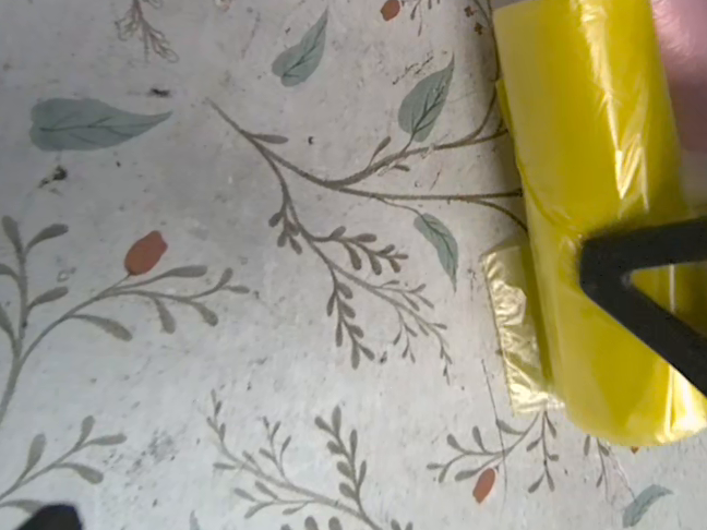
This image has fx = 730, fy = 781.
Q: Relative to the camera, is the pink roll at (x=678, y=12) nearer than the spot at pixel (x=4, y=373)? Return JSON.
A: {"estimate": false}
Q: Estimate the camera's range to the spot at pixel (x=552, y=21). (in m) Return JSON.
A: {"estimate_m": 0.198}
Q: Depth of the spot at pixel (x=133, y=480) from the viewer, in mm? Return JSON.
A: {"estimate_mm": 196}
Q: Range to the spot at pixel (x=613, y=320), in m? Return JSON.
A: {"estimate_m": 0.213}
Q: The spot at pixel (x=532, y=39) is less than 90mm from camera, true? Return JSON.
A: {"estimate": false}
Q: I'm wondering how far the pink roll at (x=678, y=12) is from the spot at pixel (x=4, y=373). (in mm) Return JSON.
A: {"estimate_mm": 216}
